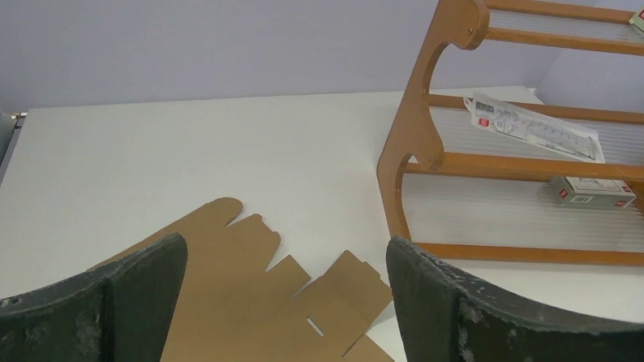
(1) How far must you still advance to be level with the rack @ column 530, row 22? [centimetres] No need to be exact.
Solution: 32 centimetres
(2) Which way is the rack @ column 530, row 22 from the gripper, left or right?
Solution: Right
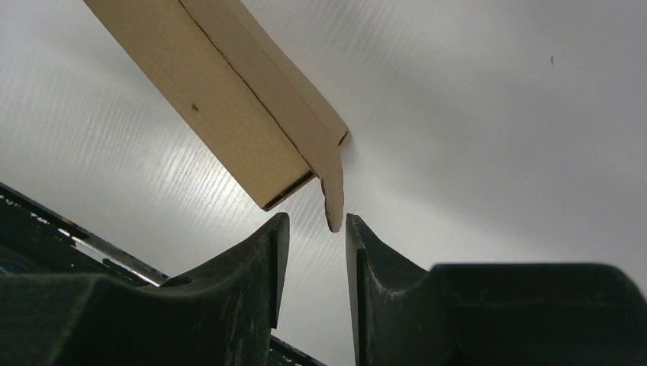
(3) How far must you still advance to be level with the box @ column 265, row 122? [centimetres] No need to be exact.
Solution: 5 centimetres
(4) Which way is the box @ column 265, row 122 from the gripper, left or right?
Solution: Left
